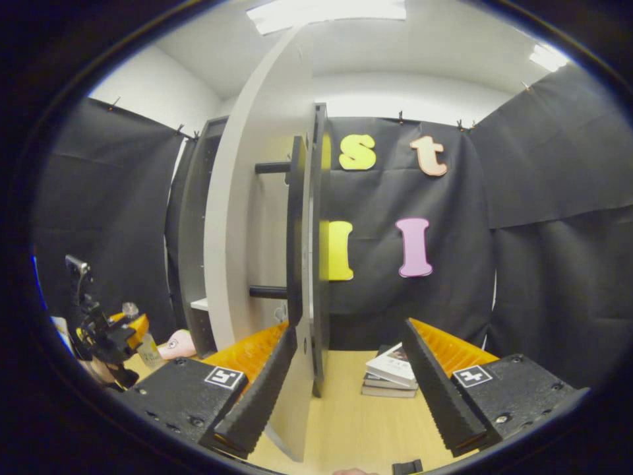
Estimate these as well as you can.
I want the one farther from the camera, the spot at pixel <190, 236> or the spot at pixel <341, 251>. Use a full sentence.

Between the spot at pixel <190, 236> and the spot at pixel <341, 251>, the more distant from the lens is the spot at pixel <341, 251>.

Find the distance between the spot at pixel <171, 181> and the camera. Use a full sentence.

The spot at pixel <171, 181> sits 1064 mm from the camera.

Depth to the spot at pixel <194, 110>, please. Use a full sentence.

The distance between the lens and the spot at pixel <194, 110> is 1517 mm.

